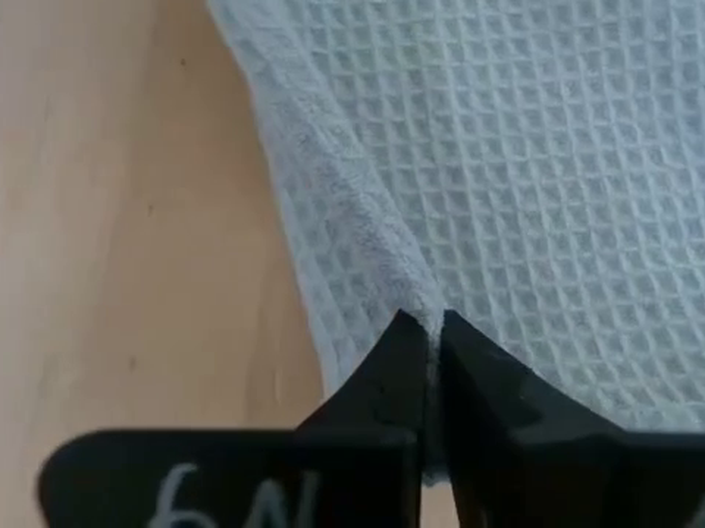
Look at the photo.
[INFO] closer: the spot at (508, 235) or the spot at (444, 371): the spot at (444, 371)
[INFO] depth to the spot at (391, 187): 13.5 cm
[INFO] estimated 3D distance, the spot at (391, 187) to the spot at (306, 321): 4.5 cm
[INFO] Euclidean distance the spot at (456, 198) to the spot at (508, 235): 1.8 cm
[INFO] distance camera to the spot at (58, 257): 14.2 cm
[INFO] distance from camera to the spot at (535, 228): 13.5 cm
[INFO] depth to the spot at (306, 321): 13.8 cm
